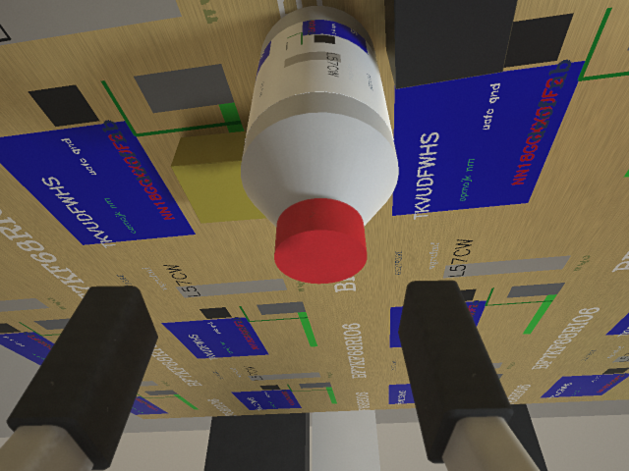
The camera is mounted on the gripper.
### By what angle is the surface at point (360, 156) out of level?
approx. 55 degrees

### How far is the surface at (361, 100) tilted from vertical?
approx. 1 degree

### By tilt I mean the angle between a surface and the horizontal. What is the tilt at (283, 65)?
approx. 90 degrees

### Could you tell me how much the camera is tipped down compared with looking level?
approx. 39 degrees

